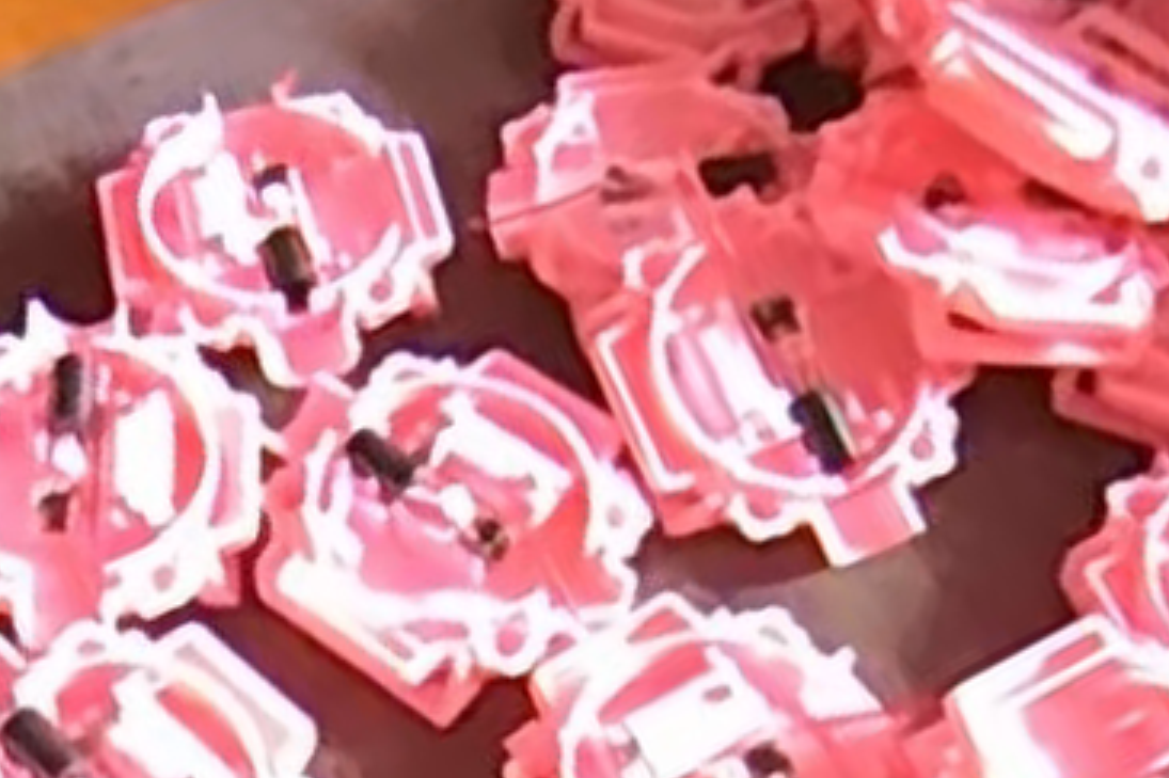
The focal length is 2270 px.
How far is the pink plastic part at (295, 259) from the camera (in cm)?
36.1
